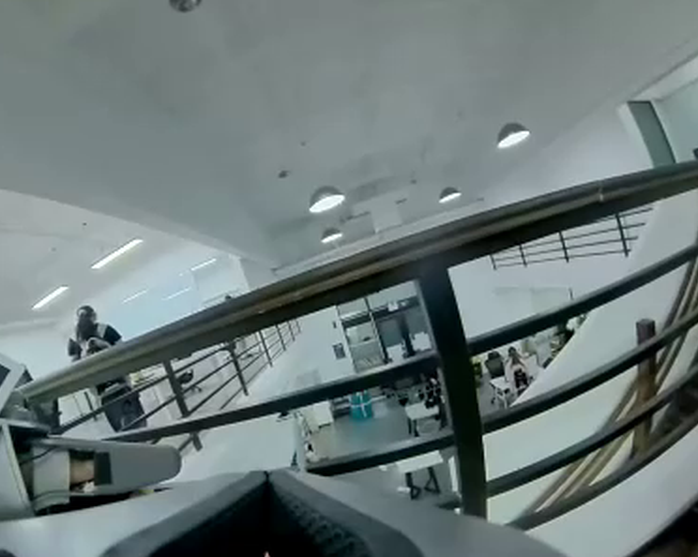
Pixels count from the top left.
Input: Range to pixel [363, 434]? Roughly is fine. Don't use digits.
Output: Five hundred forty-four centimetres.
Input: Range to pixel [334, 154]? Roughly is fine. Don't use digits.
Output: Four hundred forty-nine centimetres.
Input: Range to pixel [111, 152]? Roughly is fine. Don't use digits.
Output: One hundred sixty-five centimetres.
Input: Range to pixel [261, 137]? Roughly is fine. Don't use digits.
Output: Three hundred forty-nine centimetres.
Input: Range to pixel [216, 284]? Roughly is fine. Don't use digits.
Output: Four hundred eighty-eight centimetres.
